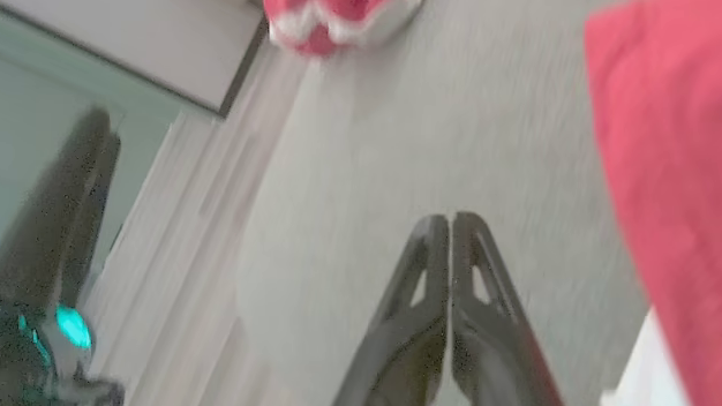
<question>Is it the case that the surface at x=630, y=326 is closer to the camera than the surface at x=234, y=8?</question>
<answer>yes</answer>
<question>How far away does the surface at x=478, y=50 sit from the point where this was shot?</question>
<answer>around 273 mm</answer>
<question>what is distance between the surface at x=630, y=326 and the surface at x=234, y=8</question>
<answer>around 2339 mm</answer>
<question>Which has the lower depth value, the surface at x=399, y=151 or the surface at x=626, y=332?</question>
<answer>the surface at x=626, y=332</answer>
